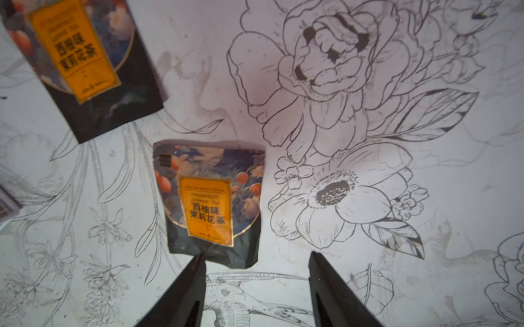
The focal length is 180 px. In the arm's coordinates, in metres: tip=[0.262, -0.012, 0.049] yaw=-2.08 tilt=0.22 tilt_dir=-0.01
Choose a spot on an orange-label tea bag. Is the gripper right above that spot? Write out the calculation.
Orange-label tea bag: pixel (204, 194)
Spot straight below the gripper: (264, 216)
Offset right in the image ≈ -0.041 m
Offset up in the image ≈ 0.018 m
Image right, in the arm's axes = (cos(yaw), sin(yaw)) = (cos(-2.08), sin(-2.08)) = (-0.487, -0.873)
Image up, in the arm's axes = (-sin(yaw), cos(yaw)) = (0.873, -0.487)
Move = offset right × image right + offset up × image up = -0.041 × (-0.487, -0.873) + 0.018 × (0.873, -0.487) = (0.036, 0.027) m
New position = tip + move = (0.262, -0.012) + (0.036, 0.027) = (0.298, 0.015) m
Length of the move = √(0.036² + 0.027²) = 0.045 m
Lined up (within 0.02 m)? 0.045 ≥ 0.02, so no
